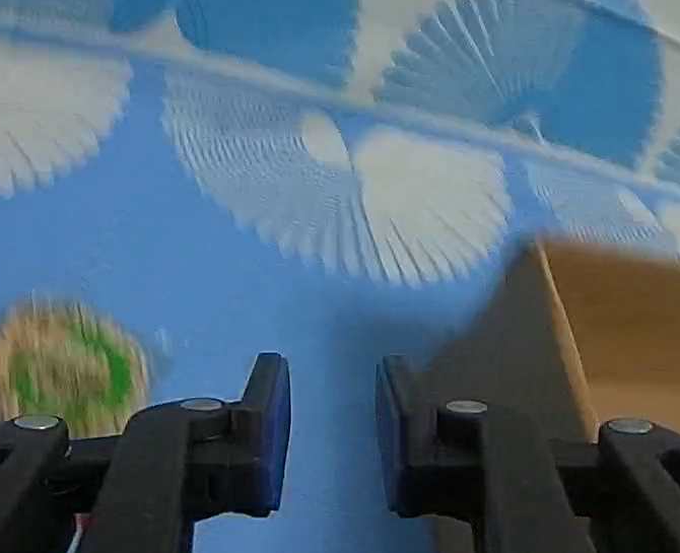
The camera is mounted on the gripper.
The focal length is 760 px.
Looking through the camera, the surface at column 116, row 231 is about 44 centimetres away.
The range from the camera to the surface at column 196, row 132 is 51 centimetres.
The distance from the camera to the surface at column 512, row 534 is 7 centimetres.
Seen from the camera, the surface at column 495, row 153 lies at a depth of 61 centimetres.
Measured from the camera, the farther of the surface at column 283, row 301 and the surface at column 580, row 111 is the surface at column 580, row 111.
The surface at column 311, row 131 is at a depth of 54 centimetres.
